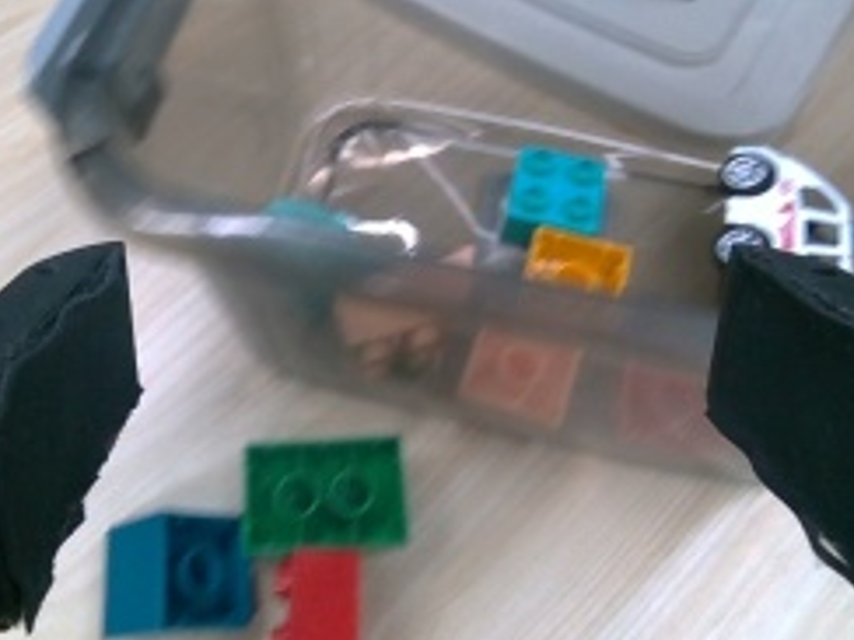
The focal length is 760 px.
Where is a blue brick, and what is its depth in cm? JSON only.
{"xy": [176, 589], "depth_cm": 21.2}
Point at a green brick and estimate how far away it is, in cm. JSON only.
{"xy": [327, 491], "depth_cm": 22.8}
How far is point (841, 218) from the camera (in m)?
0.23
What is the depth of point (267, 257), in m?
0.14
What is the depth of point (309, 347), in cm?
23.8
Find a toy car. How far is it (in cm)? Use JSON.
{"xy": [789, 215], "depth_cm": 24.0}
